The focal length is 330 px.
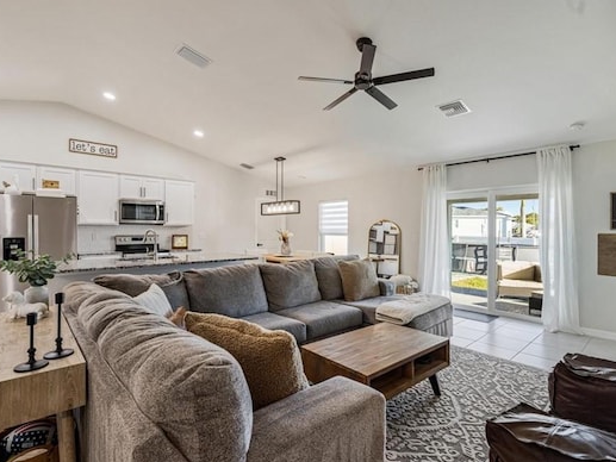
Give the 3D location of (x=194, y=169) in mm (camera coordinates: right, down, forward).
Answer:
(-2302, -1243, 6653)

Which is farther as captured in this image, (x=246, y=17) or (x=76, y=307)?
(x=246, y=17)

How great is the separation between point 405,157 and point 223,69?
3175 millimetres

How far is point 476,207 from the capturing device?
518 cm

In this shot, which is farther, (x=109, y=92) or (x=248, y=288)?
(x=109, y=92)

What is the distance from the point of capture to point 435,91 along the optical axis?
348 cm

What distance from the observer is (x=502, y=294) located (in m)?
4.96

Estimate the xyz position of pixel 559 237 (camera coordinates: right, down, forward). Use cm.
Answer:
(318, 9, 415)

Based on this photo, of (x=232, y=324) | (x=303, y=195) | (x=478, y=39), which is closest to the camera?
(x=232, y=324)

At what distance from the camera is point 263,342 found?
119 cm

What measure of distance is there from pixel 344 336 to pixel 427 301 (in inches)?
46.8

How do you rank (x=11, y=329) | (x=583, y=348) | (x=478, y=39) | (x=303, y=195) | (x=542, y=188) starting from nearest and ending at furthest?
(x=11, y=329), (x=478, y=39), (x=583, y=348), (x=542, y=188), (x=303, y=195)

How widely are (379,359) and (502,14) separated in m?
2.63

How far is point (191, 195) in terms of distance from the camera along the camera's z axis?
6.51 m

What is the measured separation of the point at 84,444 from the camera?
1.29 meters

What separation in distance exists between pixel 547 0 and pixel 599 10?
0.39 meters

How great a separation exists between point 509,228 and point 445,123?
1.95 metres

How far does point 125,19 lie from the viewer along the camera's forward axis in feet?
9.98

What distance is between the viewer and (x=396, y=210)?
19.9ft

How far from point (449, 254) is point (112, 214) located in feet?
18.8

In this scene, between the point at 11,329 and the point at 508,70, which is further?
the point at 508,70

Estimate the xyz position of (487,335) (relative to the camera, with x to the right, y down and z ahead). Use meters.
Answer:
(2.24, 1.30, 4.07)

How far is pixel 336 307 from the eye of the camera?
11.4ft
